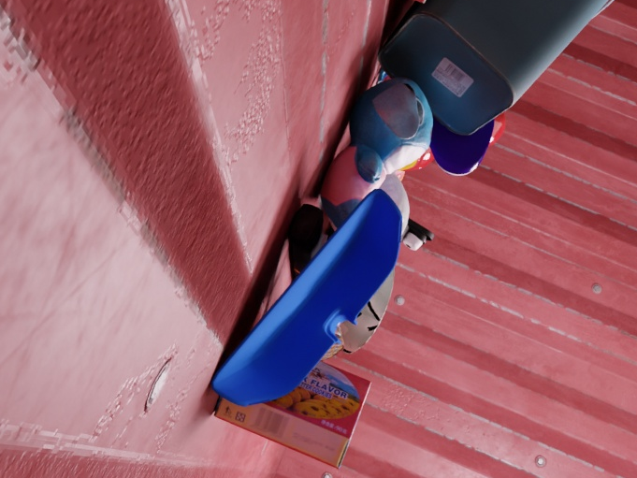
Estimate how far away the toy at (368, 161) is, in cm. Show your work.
Edges: (319, 194), (427, 100)
True size ≈ 16.8 cm
Size in the image = √((427 − 319)² + (194 − 100)²) = 143 px
Focal length ≈ 860 px
Distance = focal length × true size / size in the image = 860 × 16.8 / 143 = 101.0 cm
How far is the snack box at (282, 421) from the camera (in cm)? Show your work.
Edges: (220, 398), (347, 450)
True size ≈ 15.2 cm
Size in the image = √((347 − 220)² + (450 − 398)²) = 137 px
Distance = focal length × true size / size in the image = 860 × 15.2 / 137 = 95.4 cm
